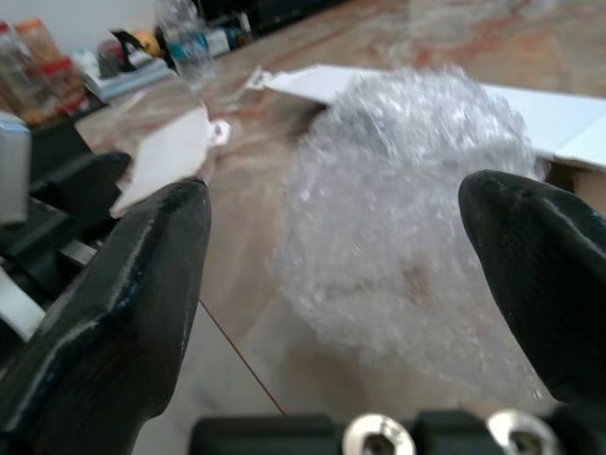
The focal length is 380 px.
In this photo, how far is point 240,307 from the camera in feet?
0.627

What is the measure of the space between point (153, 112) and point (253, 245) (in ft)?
1.220

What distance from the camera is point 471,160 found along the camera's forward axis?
0.370 ft

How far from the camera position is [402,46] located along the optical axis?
44.2cm

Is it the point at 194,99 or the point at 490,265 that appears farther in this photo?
the point at 194,99

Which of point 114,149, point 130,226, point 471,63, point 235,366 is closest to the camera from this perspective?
point 130,226

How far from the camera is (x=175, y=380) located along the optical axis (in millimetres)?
71

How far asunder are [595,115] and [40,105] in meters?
1.299

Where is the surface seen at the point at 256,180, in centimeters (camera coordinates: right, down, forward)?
(-3.5, -3.3, 28.3)

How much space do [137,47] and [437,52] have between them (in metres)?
0.972

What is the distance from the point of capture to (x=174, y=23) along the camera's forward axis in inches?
19.00

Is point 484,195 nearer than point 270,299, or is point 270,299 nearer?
point 484,195

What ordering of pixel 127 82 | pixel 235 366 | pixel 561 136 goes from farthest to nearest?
pixel 127 82
pixel 235 366
pixel 561 136

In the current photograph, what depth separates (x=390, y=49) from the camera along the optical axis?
17.62 inches

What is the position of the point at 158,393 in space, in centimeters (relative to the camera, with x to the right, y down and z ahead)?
(-2.5, 2.9, 6.6)

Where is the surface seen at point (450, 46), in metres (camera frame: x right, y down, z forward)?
(0.156, -0.190, 0.402)

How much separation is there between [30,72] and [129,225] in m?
1.274

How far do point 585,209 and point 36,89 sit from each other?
132.3 cm

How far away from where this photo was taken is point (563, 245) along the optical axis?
0.062m

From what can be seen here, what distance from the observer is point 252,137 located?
34.6 centimetres

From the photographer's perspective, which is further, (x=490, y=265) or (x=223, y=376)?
(x=223, y=376)

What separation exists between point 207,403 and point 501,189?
0.138m

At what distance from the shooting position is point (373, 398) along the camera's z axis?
131 mm
